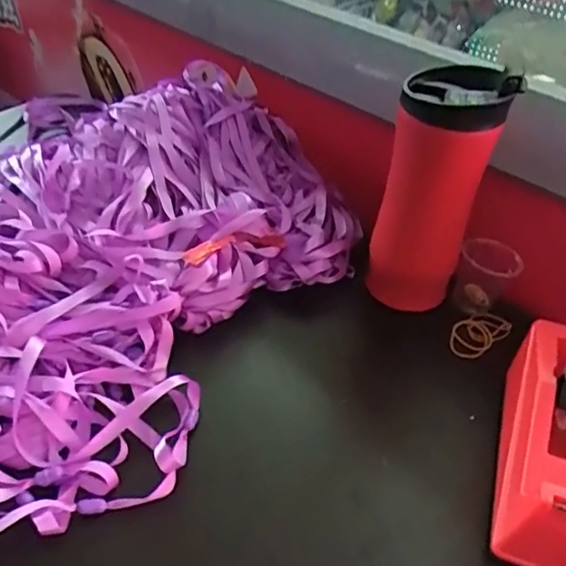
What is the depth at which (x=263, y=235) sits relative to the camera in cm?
50.9

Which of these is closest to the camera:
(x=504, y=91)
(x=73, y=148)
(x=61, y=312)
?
(x=504, y=91)

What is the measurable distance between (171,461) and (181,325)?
0.404 ft

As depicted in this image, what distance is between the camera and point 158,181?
1.768 ft

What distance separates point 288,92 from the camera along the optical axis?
0.690 meters

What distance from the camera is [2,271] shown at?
469 millimetres

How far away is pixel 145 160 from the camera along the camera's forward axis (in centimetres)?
54.9

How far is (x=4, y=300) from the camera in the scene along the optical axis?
0.437 meters

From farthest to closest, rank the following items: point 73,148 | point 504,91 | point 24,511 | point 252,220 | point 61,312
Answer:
point 73,148, point 252,220, point 61,312, point 504,91, point 24,511

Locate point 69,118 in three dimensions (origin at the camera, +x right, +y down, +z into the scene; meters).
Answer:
(-0.271, -0.209, 0.739)

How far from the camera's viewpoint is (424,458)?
42.2 cm

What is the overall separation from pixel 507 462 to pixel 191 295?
0.255 metres

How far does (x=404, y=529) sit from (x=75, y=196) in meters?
0.386

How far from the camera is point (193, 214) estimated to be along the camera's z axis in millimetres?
491

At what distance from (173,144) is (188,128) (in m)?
0.026

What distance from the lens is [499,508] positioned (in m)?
0.351

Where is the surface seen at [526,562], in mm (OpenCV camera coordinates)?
(139, 160, 332)

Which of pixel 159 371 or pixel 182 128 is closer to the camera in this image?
pixel 159 371

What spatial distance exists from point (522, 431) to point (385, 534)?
0.365 feet

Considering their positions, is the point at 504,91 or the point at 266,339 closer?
the point at 504,91

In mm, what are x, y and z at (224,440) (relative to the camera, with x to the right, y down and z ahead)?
(-42, 112, 415)

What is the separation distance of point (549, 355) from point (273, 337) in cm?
22.1

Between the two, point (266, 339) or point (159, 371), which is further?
point (266, 339)
